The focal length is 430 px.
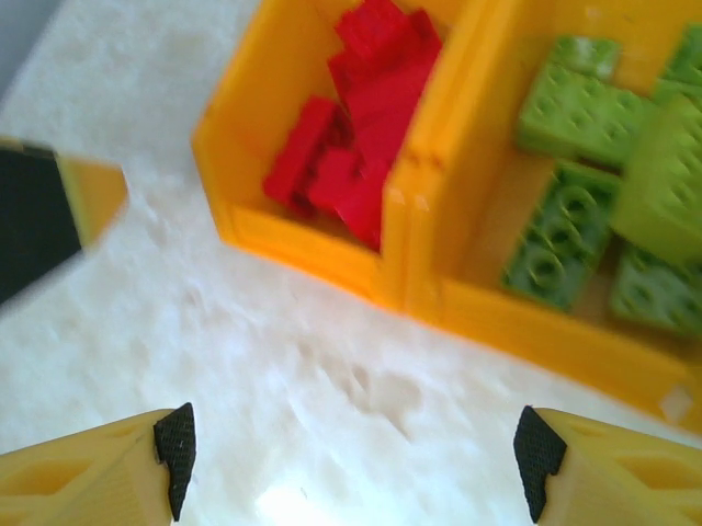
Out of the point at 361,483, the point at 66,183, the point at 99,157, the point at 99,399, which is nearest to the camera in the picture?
the point at 66,183

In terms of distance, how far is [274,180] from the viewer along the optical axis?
247 millimetres

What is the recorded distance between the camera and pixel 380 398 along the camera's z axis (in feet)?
0.735

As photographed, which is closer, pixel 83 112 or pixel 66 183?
pixel 66 183

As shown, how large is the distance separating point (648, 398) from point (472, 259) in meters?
0.096

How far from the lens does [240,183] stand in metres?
0.239

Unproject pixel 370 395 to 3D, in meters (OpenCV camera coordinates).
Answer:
(0.010, 0.067, 0.227)

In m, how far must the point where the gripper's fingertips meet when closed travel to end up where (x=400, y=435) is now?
0.134

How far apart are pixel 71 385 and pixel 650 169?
14.60 inches

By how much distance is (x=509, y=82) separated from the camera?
0.184 m

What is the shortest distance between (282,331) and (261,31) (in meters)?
0.163

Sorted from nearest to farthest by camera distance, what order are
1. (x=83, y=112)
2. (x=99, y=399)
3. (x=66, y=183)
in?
(x=66, y=183) < (x=99, y=399) < (x=83, y=112)

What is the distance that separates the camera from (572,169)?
0.629ft

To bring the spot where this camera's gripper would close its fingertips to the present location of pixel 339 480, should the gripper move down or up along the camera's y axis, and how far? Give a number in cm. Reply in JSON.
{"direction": "down", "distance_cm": 7.4}

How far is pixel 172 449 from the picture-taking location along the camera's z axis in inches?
3.38

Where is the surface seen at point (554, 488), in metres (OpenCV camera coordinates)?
(0.037, 0.040, 0.078)

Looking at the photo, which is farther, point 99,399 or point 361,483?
point 99,399

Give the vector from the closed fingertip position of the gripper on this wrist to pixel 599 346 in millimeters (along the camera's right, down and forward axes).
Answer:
(89, -7, 61)

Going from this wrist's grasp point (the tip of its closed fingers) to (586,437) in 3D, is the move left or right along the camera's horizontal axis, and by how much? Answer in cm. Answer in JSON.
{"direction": "right", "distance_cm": 4.1}

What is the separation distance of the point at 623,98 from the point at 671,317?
0.327 ft

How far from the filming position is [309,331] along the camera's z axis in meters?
0.249

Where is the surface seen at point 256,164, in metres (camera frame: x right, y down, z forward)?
(-0.054, -0.058, 0.244)

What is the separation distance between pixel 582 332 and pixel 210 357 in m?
0.211

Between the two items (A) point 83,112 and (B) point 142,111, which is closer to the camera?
(B) point 142,111

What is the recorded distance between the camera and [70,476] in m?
0.071

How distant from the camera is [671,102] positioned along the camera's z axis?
0.180 meters

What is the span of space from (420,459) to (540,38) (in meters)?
0.210
